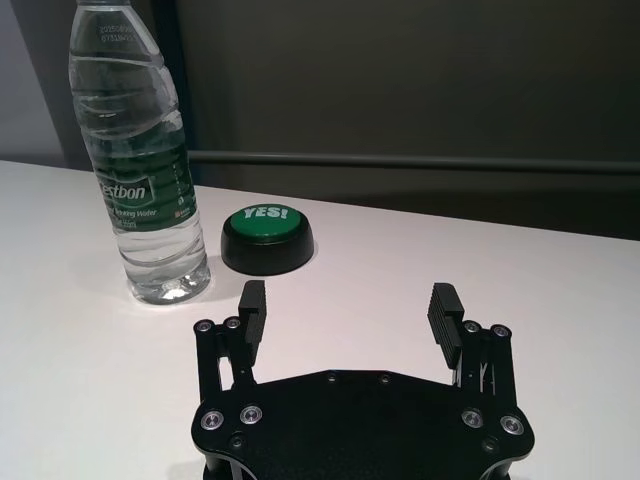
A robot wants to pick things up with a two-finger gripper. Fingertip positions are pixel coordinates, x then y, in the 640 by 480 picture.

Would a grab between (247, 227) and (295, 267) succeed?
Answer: Yes

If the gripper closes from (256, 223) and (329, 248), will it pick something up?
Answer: Yes

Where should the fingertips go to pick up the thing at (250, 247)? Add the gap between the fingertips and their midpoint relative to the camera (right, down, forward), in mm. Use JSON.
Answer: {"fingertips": [[217, 244], [306, 261]], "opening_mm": 89, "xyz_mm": [-56, 8, 355]}

